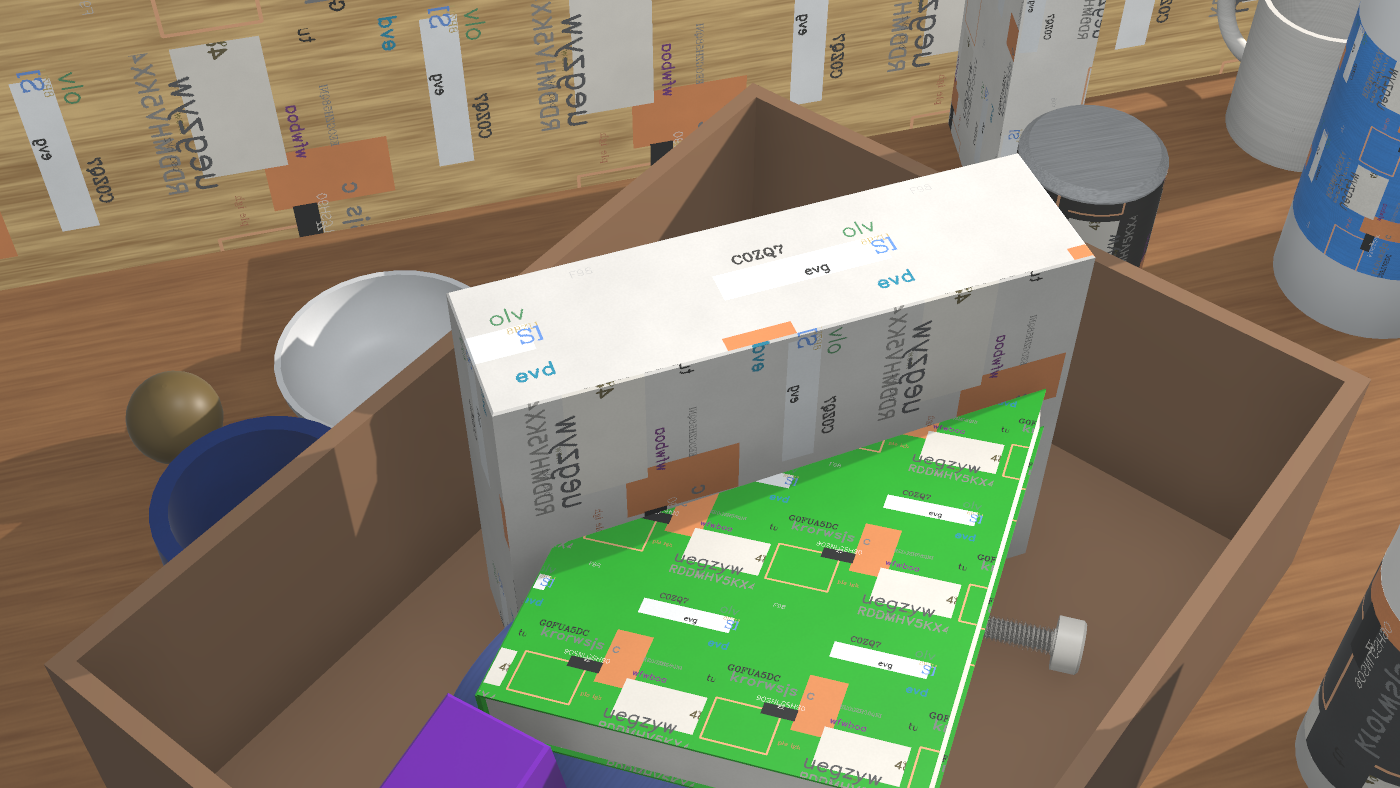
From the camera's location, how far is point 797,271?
2.034ft

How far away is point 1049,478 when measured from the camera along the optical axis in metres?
0.788

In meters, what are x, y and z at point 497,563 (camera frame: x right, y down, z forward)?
(-0.081, 0.067, 0.687)

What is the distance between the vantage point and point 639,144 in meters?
1.230

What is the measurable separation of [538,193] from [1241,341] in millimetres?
652

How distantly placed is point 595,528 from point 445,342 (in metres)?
0.104

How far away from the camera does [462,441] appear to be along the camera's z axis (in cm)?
72.0

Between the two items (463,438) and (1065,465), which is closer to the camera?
(463,438)

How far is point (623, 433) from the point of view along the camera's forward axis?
0.604m

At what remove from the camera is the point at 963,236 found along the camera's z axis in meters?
0.632

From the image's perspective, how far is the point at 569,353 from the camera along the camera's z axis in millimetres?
593

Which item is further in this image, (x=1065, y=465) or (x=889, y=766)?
(x=1065, y=465)

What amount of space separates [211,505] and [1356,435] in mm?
526

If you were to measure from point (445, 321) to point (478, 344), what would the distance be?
9.83 inches

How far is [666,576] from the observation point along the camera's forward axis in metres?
0.622

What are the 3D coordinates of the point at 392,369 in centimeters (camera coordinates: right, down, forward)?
(-14.8, -1.2, 83.1)

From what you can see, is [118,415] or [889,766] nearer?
[889,766]
